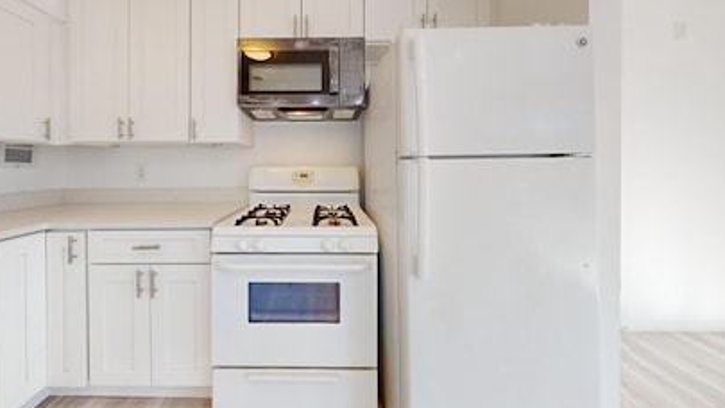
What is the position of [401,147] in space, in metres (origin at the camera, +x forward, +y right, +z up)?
(1.60, 0.14, 0.23)

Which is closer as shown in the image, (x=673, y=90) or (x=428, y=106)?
(x=428, y=106)

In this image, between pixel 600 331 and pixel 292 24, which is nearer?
pixel 600 331

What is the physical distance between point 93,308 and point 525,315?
198cm

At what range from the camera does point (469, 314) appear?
5.19 feet

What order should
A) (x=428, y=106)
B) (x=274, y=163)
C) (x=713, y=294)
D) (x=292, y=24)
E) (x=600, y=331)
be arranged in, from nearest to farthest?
1. (x=428, y=106)
2. (x=600, y=331)
3. (x=292, y=24)
4. (x=274, y=163)
5. (x=713, y=294)

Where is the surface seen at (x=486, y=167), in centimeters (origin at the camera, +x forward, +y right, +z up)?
(152, 43, 14)

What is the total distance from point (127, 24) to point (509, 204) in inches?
92.9

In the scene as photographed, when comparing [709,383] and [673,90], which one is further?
[673,90]

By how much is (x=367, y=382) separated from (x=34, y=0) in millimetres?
2655

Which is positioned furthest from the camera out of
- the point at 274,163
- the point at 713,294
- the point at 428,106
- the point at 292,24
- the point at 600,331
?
the point at 713,294

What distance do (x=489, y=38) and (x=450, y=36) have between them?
0.14m

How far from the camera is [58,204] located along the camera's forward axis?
2577 mm

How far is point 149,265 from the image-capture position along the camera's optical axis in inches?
78.0

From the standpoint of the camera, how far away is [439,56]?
1459mm

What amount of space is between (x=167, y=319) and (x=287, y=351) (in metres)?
0.65

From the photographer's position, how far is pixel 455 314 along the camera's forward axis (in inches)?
62.2

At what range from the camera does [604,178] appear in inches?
67.9

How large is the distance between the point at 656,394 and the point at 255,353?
7.07 ft

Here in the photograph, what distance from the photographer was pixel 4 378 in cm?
167

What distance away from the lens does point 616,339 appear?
181 centimetres

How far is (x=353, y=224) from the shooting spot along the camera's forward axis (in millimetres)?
2021

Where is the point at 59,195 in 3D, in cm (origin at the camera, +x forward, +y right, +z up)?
(260, -210, 6)
